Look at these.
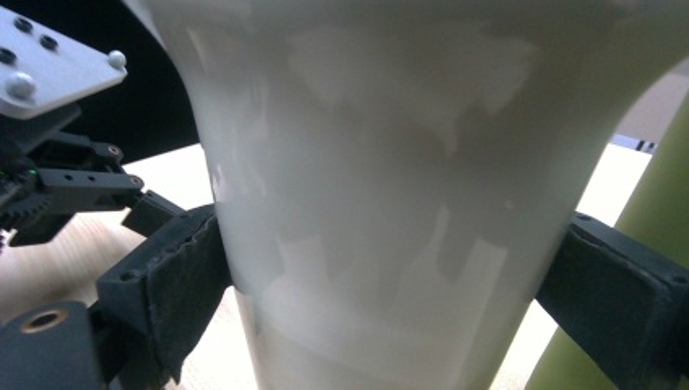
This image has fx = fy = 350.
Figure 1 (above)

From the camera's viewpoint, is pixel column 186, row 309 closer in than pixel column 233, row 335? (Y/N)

Y.

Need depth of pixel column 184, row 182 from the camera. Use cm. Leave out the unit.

27.6

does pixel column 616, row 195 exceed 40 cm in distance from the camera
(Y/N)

N.

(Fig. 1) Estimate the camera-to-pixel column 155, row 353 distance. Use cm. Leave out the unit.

6.4

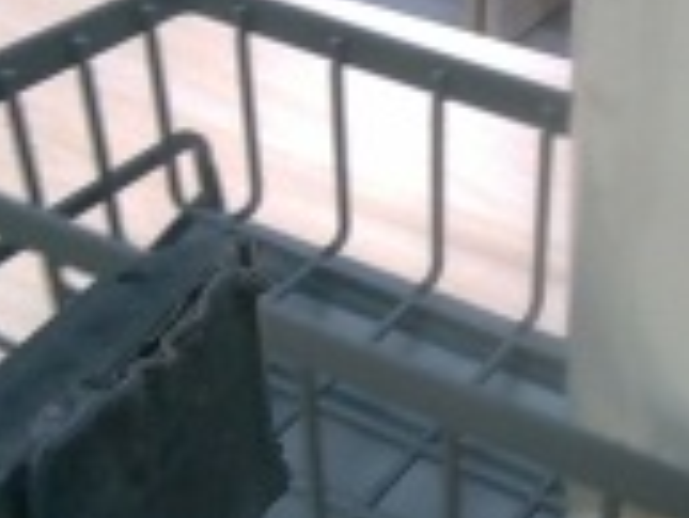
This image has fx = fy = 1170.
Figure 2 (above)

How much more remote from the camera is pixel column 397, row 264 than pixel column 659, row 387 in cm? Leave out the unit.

21.4

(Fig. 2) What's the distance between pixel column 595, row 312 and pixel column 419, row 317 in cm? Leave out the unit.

11.6

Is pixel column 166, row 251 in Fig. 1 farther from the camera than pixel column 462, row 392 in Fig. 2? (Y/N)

N.

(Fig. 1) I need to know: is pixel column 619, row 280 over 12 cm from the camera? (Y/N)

N.

